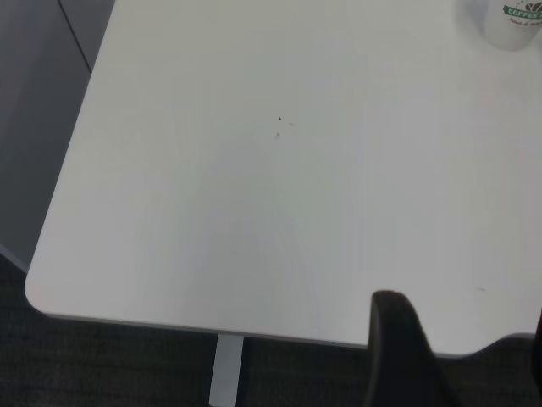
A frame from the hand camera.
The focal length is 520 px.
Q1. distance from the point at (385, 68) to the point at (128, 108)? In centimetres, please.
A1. Roughly 29.2 centimetres in a straight line.

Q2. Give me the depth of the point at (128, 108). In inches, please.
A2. Looks like 22.6 inches.

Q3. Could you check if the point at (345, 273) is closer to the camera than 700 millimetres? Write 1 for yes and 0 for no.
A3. 1

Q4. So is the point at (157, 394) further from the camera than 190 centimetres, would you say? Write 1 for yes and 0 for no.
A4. 0

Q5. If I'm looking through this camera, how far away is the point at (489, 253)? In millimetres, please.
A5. Maybe 496 millimetres.

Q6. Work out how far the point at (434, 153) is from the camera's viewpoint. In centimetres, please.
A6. 54.4 centimetres from the camera.

